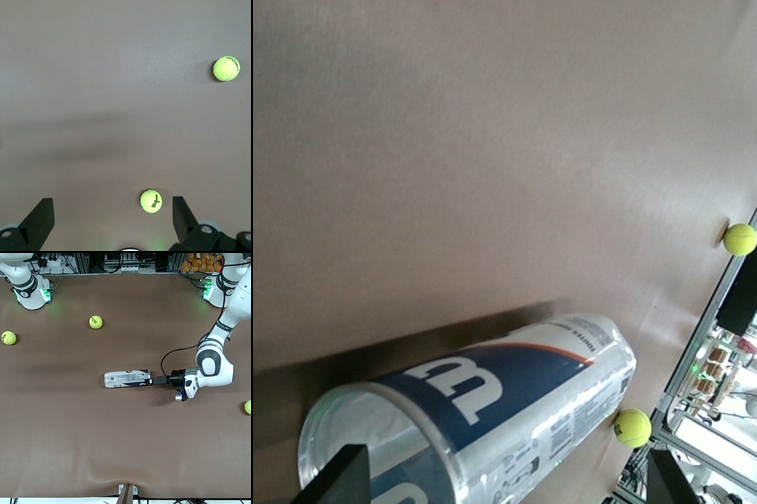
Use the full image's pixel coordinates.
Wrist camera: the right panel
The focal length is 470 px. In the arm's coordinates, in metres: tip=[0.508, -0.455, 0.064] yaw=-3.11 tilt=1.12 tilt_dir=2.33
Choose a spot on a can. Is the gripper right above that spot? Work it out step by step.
Can: pixel (499, 412)
Where the gripper would land: (495, 465)
Error right in the image ≈ 0.016 m
Error up in the image ≈ 0.003 m
Image right, in the arm's axes = (cos(yaw), sin(yaw)) = (cos(-3.11), sin(-3.11)) = (-1.000, -0.032)
Image up, in the arm's axes = (-sin(yaw), cos(yaw)) = (0.032, -1.000)
Move = error right × image right + error up × image up = 0.016 × (-1.000, -0.032) + 0.003 × (0.032, -1.000) = (-0.016, -0.004) m
Goal = tip + move = (0.508, -0.455) + (-0.016, -0.004) = (0.492, -0.459) m
Distance to move = √((-0.016)² + (-0.004)²) = 0.016 m
Lined up (within 0.02 m)? 0.016 < 0.02, so yes
